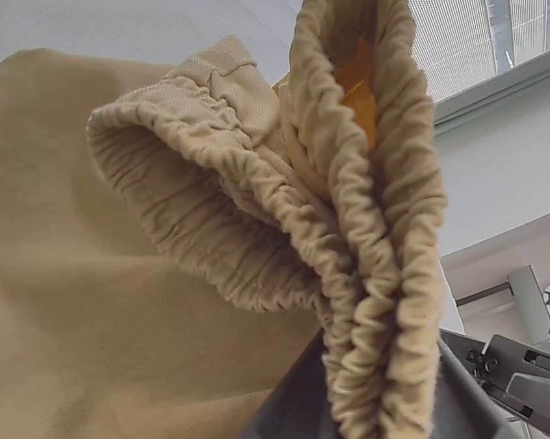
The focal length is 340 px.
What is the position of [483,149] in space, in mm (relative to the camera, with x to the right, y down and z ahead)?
(1228, -386, 1716)

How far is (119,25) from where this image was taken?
0.804 feet

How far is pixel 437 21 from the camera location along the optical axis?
1267mm

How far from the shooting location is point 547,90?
147.0 centimetres

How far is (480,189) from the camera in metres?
1.714

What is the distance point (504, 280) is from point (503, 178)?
2.996ft

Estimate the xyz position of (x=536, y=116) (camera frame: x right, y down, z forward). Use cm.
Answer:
(152.3, -56.3, 151.9)

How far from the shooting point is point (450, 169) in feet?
5.957

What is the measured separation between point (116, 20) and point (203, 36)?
0.118 m

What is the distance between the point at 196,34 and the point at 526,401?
0.407 meters

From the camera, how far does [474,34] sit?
52.42 inches

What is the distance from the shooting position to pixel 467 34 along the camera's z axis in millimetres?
1338

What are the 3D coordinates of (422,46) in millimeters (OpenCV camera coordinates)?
(703, -847, 1395)

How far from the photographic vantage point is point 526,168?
1.552 meters

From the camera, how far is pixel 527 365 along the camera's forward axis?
190 millimetres

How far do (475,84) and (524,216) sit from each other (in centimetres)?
86.0
